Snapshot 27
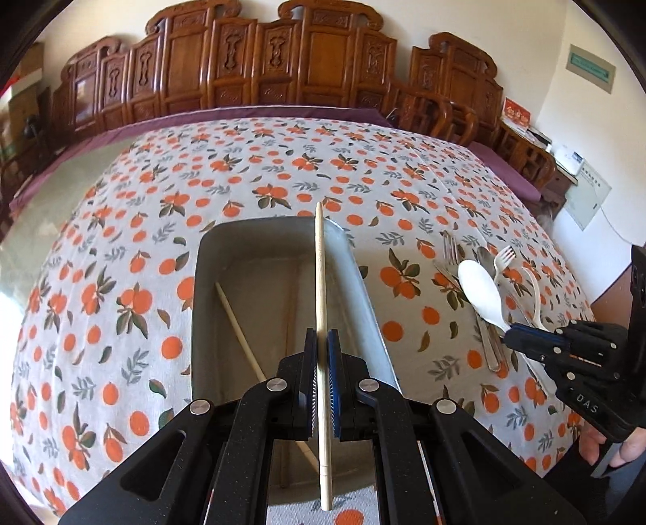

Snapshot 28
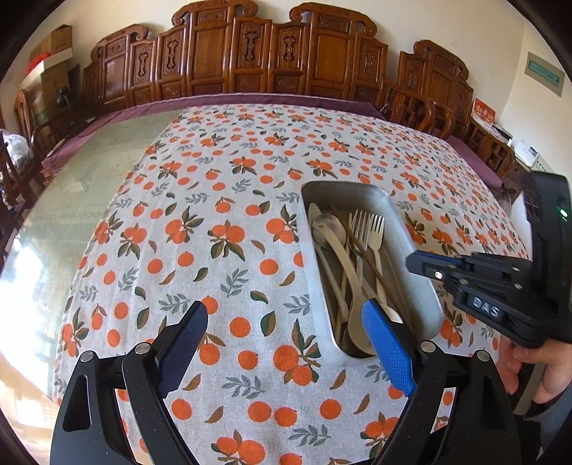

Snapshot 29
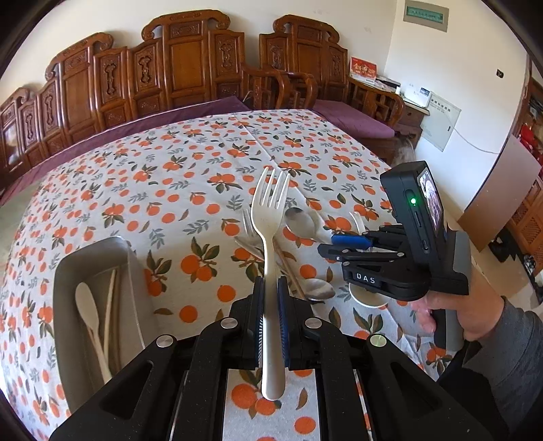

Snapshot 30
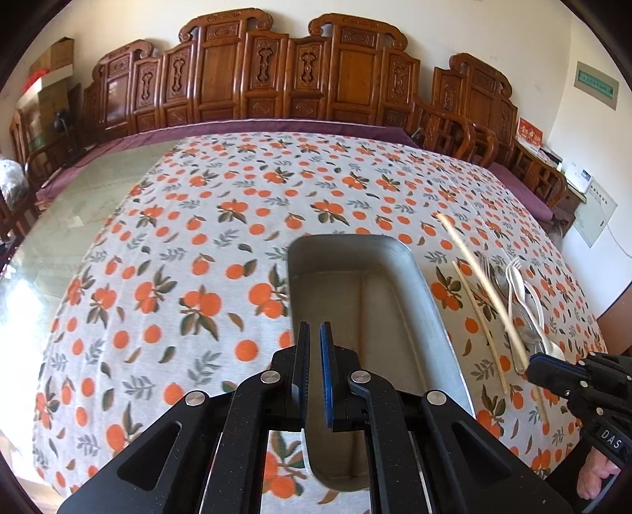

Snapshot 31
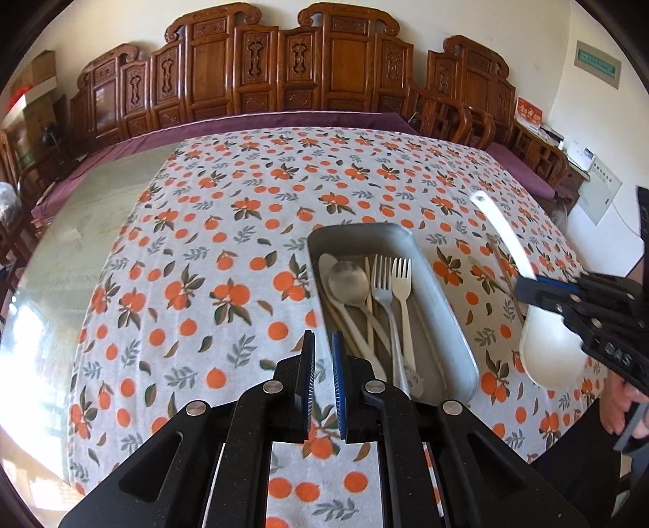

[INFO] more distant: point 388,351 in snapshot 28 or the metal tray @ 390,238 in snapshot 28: metal tray @ 390,238 in snapshot 28
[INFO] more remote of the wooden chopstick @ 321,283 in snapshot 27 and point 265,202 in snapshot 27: point 265,202 in snapshot 27
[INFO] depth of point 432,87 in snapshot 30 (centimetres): 96.3
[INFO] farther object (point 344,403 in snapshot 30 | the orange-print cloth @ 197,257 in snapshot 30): orange-print cloth @ 197,257 in snapshot 30
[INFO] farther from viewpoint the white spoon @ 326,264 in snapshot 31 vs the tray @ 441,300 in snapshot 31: white spoon
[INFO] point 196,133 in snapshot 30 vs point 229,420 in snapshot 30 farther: point 196,133 in snapshot 30
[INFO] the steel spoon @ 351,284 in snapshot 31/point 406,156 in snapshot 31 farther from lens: point 406,156 in snapshot 31
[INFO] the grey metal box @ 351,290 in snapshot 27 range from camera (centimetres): 20.1
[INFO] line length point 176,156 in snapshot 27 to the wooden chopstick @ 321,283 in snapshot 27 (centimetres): 43.3
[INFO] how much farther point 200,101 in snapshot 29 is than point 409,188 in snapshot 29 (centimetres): 88.3
